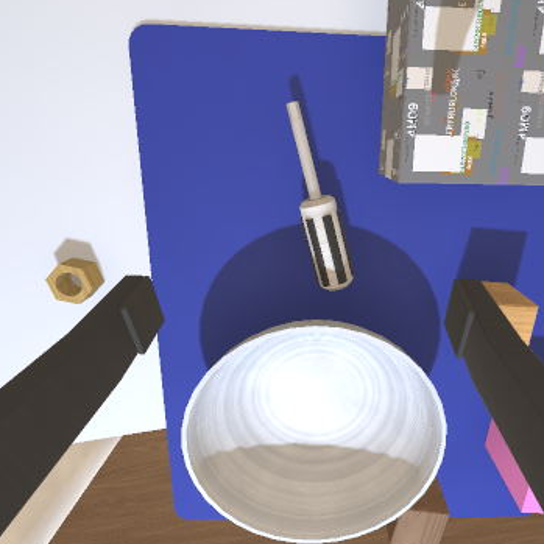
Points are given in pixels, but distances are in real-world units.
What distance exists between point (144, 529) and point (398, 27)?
193.9 centimetres

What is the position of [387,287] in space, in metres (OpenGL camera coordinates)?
(0.086, -0.010, -0.231)

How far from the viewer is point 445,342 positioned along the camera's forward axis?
0.240 m

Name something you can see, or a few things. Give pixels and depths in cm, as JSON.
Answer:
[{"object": "screwdriver", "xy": [321, 219], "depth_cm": 19.7}, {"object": "nut", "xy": [69, 287], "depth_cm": 26.3}, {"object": "bowl", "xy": [314, 432], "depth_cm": 28.0}]

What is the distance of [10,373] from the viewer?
304 mm

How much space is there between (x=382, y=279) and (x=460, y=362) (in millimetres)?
93

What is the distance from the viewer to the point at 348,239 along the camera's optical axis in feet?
0.731

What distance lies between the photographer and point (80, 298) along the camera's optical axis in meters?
0.256

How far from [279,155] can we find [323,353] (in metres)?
0.145

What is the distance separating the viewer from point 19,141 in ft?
0.775

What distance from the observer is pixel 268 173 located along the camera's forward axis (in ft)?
0.706

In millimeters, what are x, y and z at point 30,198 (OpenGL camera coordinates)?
(-151, 52, -250)

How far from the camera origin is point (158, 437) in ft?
4.745

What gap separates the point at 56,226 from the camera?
0.254 m
